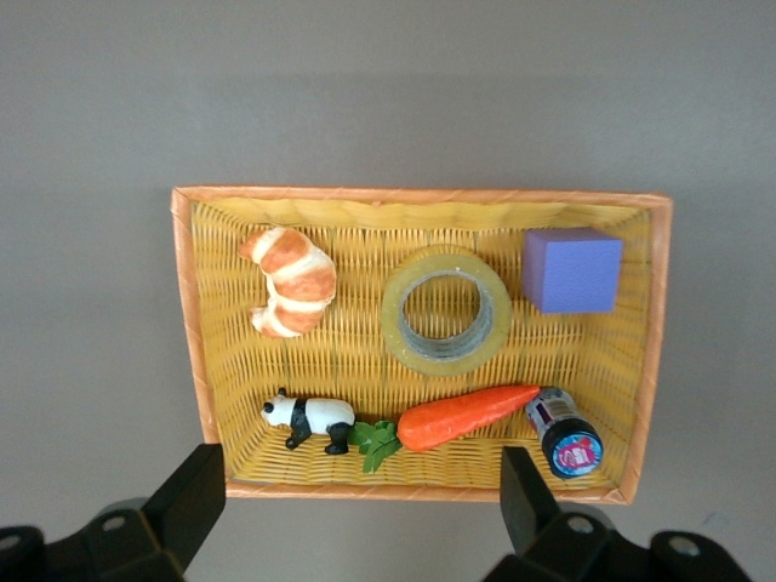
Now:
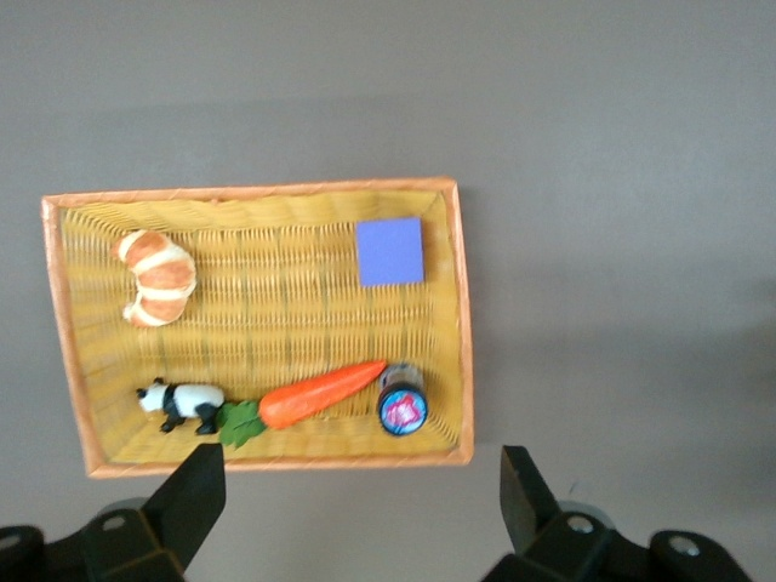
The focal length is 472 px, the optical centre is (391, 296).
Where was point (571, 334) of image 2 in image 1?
[740, 364]
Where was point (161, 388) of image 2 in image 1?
[289, 402]
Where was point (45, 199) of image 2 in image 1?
[175, 191]
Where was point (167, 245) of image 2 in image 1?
[309, 249]
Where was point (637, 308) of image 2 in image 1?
out of view
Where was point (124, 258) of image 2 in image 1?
[259, 261]
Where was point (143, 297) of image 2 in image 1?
[279, 307]
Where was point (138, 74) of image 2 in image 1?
[276, 33]
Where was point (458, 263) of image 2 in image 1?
[657, 294]
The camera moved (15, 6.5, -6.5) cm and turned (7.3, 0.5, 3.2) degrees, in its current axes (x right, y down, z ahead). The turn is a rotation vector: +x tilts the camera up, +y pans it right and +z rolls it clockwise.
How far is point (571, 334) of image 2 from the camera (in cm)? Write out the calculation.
Match in image 1: (740, 364)
Lens distortion: small
Corrected for the turn = (740, 364) rotated by (-7.3, -0.5, -3.2) degrees = (747, 406)
Disparity in x = 747 - 571 = 176 px
Pixels from centre = 747 - 391 = 356 px
Depth = (focal length * move right - pixels from centre * move ahead) / disparity = (472 * 15 - 356 * (-6.5)) / 176 = (7080 - (-2314)) / 176 = 9394 / 176 = 53.4 cm
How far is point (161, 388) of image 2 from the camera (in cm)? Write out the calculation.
Match in image 1: (289, 402)
Lens distortion: small
Corrected for the turn = (289, 402) rotated by (-7.3, -0.5, -3.2) degrees = (289, 474)
Disparity in x = 289 - 161 = 128 px
Pixels from centre = 289 - 391 = -102 px
Depth = (focal length * move right - pixels from centre * move ahead) / disparity = (472 * 15 - (-102) * (-6.5)) / 128 = (7080 - 663) / 128 = 6417 / 128 = 50.1 cm
